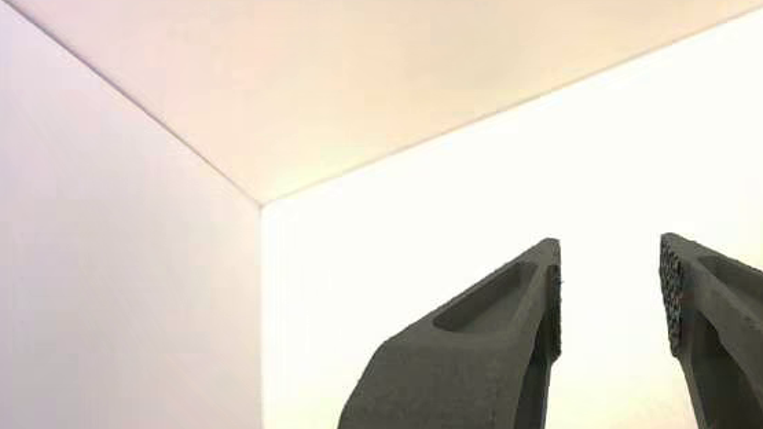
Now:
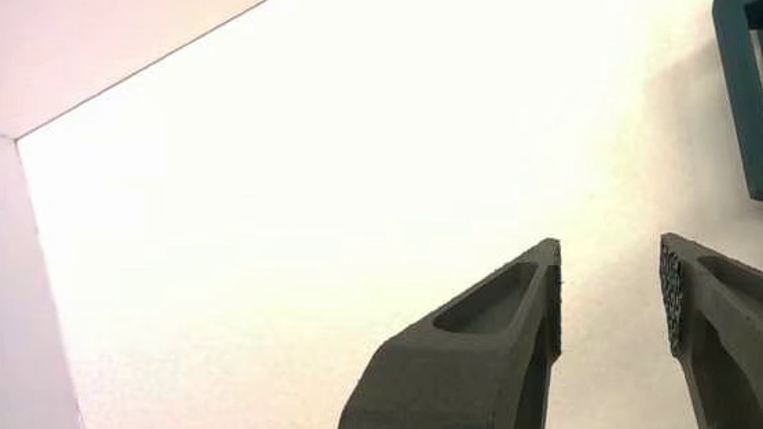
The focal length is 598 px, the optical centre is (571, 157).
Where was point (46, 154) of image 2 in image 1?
[279, 221]
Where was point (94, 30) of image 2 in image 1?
[345, 132]
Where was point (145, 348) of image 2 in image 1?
[323, 392]
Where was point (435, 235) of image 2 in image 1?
[581, 336]
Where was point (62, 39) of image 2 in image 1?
[323, 136]
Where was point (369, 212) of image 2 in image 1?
hidden
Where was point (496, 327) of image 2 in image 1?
on the gripper
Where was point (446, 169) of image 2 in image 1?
[597, 281]
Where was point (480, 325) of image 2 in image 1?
on the gripper
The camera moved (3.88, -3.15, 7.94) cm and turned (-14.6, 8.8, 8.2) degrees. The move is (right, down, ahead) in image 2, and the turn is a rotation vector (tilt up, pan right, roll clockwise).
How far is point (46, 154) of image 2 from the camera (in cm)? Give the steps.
In image 1: (279, 221)
Lens distortion: too large to triangulate
Depth by eye ≈ 47.2 cm
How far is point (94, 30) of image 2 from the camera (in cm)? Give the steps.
In image 1: (345, 132)
Lens distortion: too large to triangulate
Depth by eye ≈ 43.4 cm
